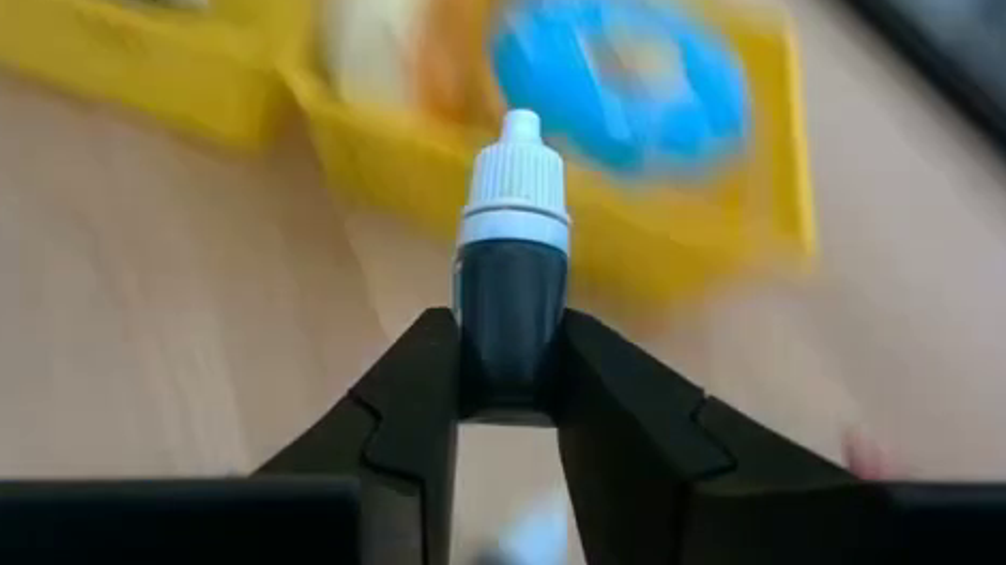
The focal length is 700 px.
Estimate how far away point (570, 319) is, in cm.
10.1
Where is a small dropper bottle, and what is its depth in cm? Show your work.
Position in the image: (510, 266)
Endpoints: (457, 261), (568, 267)
Apparent span = √((568 − 457)² + (267 − 261)²) = 111 px
True span ≈ 1.6 cm
Depth = focal length × true span / apparent span = 700 × 1.6 / 111 = 10.1 cm
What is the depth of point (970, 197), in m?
0.299
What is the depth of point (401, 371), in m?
0.081
